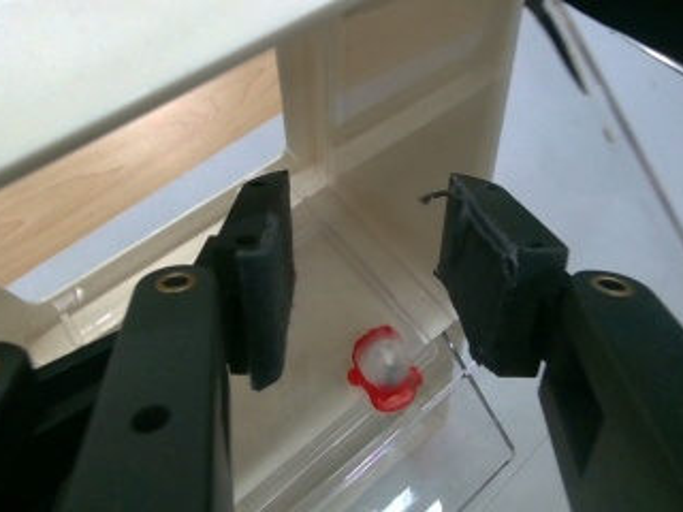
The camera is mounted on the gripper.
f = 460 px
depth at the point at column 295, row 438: 14.9 centimeters
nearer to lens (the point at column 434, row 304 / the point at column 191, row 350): the point at column 191, row 350
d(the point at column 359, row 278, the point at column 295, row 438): 6.0 centimeters
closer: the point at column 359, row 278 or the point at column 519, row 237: the point at column 519, row 237
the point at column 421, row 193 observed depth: 15.3 centimeters
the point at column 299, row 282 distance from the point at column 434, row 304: 5.0 centimeters
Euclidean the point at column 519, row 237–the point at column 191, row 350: 6.1 centimeters
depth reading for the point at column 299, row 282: 17.3 centimeters
